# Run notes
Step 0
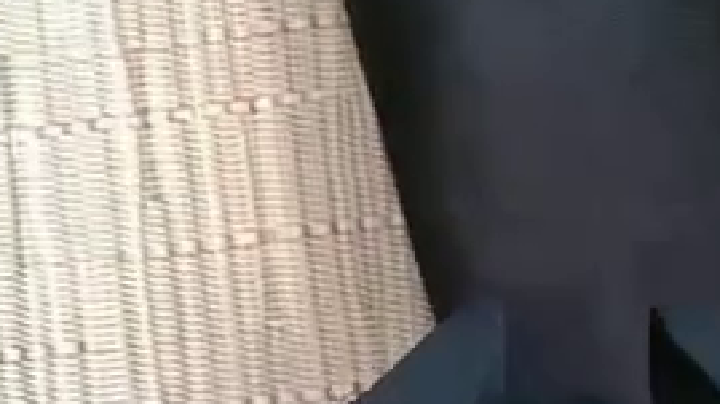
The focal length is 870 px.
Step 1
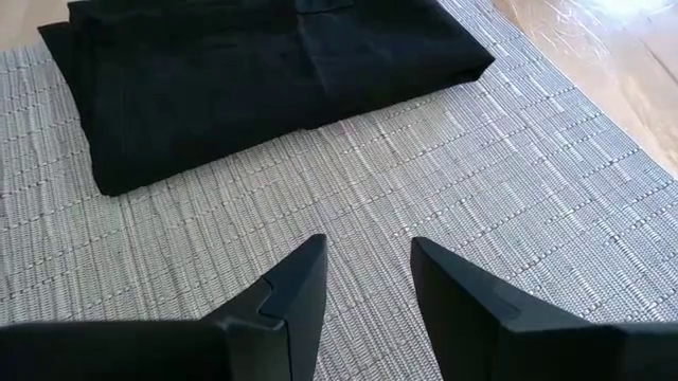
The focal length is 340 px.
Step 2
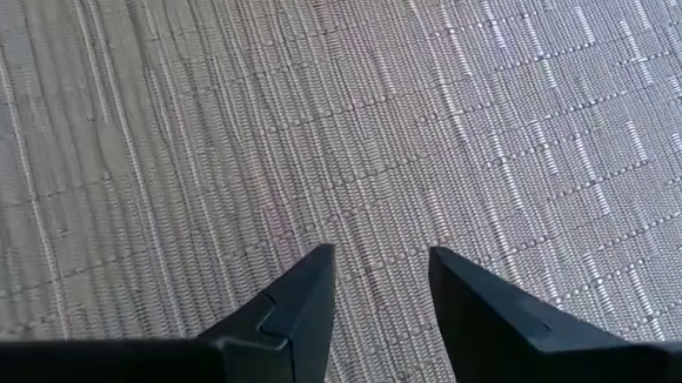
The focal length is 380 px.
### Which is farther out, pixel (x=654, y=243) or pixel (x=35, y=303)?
pixel (x=654, y=243)

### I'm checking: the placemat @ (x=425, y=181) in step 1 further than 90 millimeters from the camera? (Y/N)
Y

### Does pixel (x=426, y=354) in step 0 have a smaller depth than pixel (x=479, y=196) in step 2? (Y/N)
Y

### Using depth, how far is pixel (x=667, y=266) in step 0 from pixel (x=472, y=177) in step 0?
~31 millimeters

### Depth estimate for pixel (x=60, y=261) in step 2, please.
~111 millimeters

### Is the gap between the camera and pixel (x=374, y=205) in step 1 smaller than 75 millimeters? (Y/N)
N

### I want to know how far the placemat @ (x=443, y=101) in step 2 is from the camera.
~144 millimeters

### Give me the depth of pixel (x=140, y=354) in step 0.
~134 millimeters

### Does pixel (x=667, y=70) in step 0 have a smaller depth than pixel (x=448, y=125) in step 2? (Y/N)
Y

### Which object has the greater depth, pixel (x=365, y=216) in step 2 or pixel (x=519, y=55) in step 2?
pixel (x=519, y=55) in step 2

